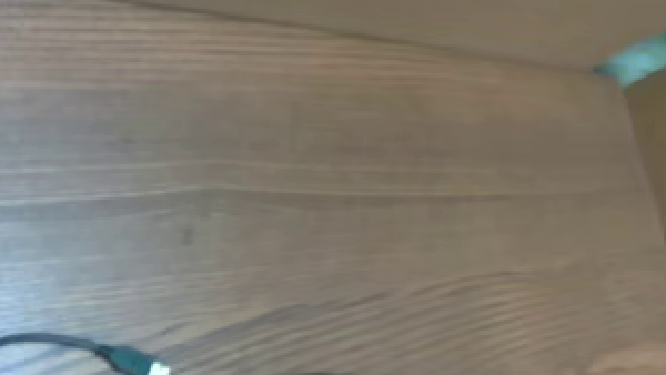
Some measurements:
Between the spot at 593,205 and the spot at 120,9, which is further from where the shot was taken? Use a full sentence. Comparing the spot at 120,9 with the spot at 593,205, the object at greater depth is the spot at 593,205.
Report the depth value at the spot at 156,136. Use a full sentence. The spot at 156,136 appears at a camera distance of 58.1 cm.
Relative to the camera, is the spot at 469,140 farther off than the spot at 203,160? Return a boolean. True
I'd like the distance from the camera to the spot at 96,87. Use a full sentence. The estimated depth of the spot at 96,87 from the camera is 56.9 cm.
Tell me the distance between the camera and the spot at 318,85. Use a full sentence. The camera sees the spot at 318,85 at a depth of 68.6 cm.
